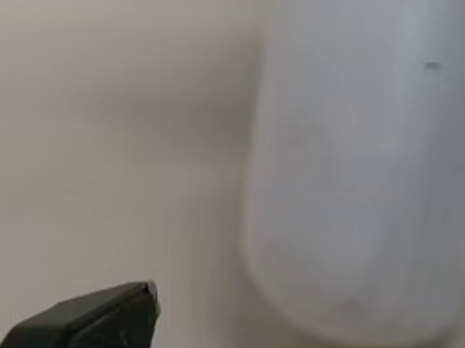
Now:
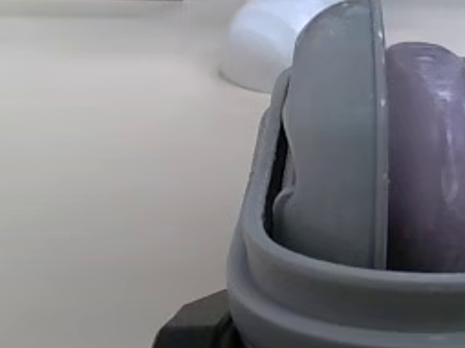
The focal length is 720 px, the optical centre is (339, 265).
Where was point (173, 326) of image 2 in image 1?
on the gripper
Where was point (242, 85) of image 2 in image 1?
out of view
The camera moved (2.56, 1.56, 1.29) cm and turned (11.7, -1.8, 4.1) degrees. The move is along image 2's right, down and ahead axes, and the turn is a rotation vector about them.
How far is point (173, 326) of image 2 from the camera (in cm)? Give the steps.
Match in image 1: it moves with the camera, so can't triangulate
Depth ~ 7.8 cm
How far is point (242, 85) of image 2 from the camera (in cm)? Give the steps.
Match in image 1: out of view, so can't triangulate
Depth ~ 31.7 cm
